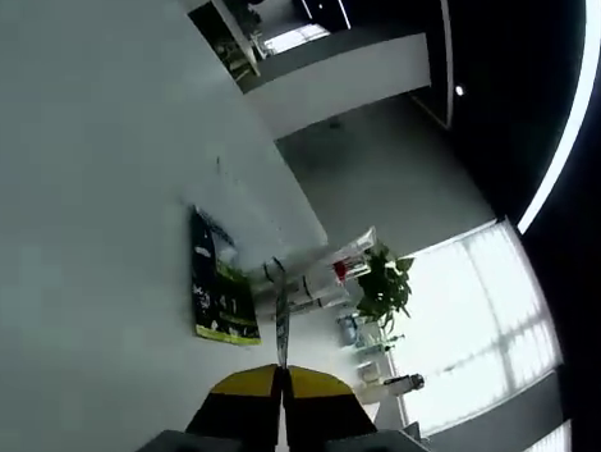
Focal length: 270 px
depth of the surface at 352,73 = 2.38 m.
the surface at 412,202 range from camera = 2.73 m.
farther of the surface at 376,28 and the surface at 88,319 = The surface at 376,28.
foreground pick, the surface at 483,369 vs the surface at 414,179 = The surface at 483,369.
